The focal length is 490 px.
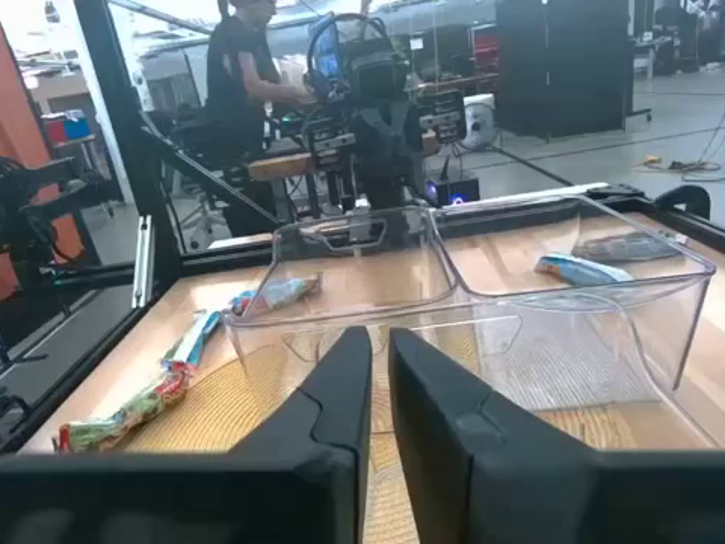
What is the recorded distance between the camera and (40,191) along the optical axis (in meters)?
0.849

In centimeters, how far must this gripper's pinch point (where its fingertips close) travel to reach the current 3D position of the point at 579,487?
7.1

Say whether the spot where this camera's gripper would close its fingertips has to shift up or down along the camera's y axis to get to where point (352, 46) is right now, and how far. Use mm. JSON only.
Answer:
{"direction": "up", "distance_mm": 297}

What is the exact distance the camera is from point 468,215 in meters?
0.794

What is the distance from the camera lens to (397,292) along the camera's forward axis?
1.948 feet

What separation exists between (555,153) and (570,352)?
5.236 m

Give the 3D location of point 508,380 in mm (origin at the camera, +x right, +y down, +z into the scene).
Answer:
(95, 71, 323)

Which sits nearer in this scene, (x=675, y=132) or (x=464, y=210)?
(x=464, y=210)

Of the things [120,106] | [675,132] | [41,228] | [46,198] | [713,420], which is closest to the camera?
[713,420]

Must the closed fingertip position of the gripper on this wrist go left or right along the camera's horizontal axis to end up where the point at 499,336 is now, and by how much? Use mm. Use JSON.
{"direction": "right", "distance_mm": 77}

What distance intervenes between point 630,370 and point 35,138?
365.9cm

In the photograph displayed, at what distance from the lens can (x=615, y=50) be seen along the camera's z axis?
5.174m

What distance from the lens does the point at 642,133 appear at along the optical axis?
5090 millimetres

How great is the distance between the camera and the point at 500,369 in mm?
316

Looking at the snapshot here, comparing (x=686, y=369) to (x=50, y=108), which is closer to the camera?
(x=686, y=369)

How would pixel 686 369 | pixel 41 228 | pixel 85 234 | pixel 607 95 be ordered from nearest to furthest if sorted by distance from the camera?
pixel 686 369 < pixel 41 228 < pixel 85 234 < pixel 607 95

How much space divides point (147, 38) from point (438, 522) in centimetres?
529.1

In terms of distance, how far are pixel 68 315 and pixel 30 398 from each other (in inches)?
13.19

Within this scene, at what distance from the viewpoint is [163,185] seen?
750 mm

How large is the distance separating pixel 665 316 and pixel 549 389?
0.276ft

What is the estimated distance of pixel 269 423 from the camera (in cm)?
6.2

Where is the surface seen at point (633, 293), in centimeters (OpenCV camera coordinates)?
(16.0, 1.3, 29.4)

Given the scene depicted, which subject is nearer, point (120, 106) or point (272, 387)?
point (272, 387)

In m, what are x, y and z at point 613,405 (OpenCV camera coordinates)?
(0.177, 0.094, 0.349)

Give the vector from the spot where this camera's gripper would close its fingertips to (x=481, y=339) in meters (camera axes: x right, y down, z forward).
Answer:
(0.067, 0.023, 0.192)

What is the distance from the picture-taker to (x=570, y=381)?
331mm

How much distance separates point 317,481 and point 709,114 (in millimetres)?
6198
